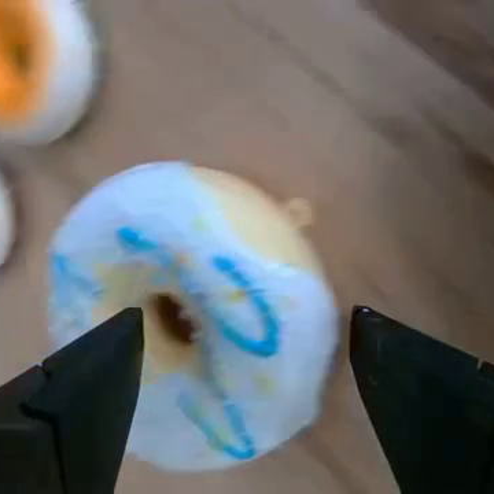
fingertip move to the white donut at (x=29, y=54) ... 64 millimetres to the left, 64 millimetres up and 48 millimetres forward
